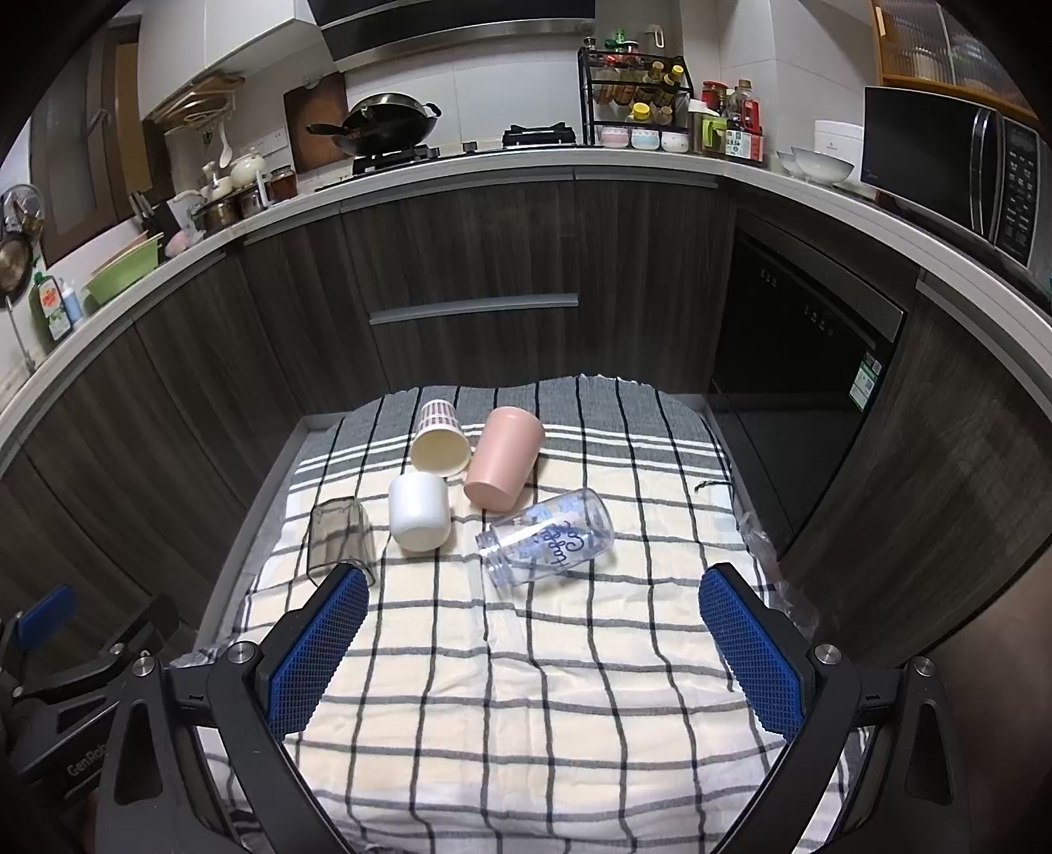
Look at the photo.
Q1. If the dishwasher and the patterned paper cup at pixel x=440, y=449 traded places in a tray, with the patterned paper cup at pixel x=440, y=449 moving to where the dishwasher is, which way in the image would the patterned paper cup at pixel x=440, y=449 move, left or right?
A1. right

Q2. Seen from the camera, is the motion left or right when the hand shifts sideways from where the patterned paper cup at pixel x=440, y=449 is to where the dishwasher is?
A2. right

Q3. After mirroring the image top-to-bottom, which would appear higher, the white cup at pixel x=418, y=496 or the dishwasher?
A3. the white cup

